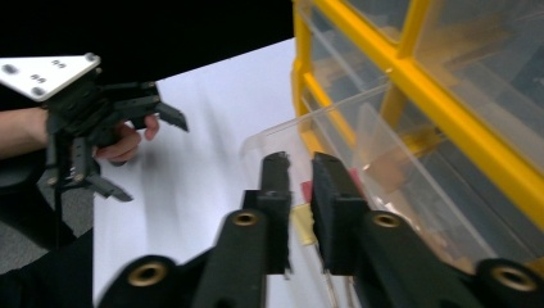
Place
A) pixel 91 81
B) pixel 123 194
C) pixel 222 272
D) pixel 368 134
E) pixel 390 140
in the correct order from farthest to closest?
pixel 91 81
pixel 123 194
pixel 368 134
pixel 390 140
pixel 222 272

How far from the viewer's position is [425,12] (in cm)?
13.3

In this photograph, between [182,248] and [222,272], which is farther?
[182,248]

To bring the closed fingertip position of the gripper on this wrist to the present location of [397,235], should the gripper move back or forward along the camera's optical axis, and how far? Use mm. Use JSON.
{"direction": "back", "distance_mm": 46}

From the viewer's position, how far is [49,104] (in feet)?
0.838

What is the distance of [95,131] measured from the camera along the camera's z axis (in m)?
0.291

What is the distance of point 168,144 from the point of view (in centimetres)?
42.4

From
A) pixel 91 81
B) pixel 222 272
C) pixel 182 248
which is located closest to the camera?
pixel 222 272

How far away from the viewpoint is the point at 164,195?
1.227 feet

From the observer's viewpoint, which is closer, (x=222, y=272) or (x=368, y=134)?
(x=222, y=272)

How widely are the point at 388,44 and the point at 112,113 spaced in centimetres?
27.5

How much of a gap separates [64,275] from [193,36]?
0.566 m

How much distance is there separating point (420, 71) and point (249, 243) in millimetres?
137

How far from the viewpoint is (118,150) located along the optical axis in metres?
0.332

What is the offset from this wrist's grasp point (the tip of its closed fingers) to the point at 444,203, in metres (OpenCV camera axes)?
(0.073, 0.017, 0.019)

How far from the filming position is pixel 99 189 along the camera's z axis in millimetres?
257

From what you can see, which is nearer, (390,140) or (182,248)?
(390,140)

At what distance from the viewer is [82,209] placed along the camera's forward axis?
3.442 ft

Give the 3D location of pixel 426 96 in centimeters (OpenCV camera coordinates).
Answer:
(8.0, -2.9, 14.2)

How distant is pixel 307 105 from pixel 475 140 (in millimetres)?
198

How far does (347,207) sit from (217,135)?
36.5 centimetres

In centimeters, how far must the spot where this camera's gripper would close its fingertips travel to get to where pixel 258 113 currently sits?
33.7

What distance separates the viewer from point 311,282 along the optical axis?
0.292 m

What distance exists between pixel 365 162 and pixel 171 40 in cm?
64.7

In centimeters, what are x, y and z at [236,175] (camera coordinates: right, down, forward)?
(-4.7, 2.9, 38.0)

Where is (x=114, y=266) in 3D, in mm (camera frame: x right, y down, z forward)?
(-184, 132, 326)

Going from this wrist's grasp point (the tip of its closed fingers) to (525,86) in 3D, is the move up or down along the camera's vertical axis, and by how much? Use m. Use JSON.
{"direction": "up", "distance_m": 0.032}
